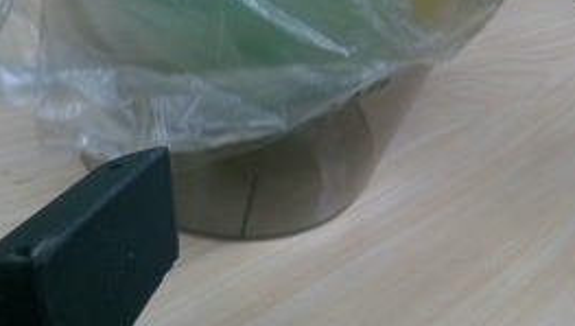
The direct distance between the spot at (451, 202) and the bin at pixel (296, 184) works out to 9.6 cm.
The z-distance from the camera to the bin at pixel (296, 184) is 18.0 cm.
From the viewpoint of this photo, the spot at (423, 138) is 26.4 cm away.
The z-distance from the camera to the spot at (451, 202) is 23.3 cm.
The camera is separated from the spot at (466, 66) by 33.1 cm.
